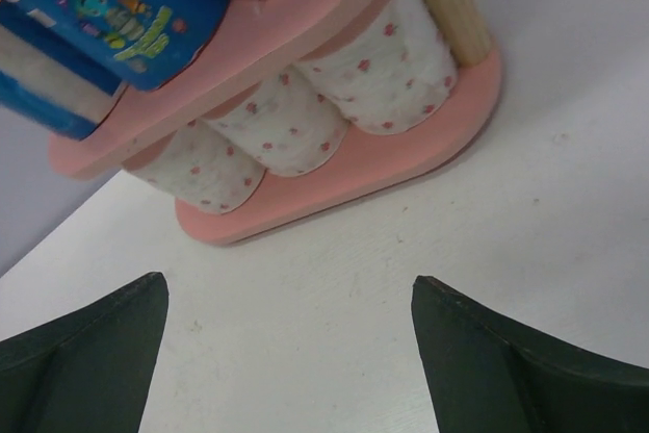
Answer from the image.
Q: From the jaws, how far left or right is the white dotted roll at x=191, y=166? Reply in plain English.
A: Around 97 millimeters left.
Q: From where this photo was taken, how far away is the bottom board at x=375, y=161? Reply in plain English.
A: Close to 403 millimeters.
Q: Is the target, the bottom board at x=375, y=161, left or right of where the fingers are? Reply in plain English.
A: Looks like right.
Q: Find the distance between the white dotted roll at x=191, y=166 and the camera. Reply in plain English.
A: Roughly 429 millimeters.
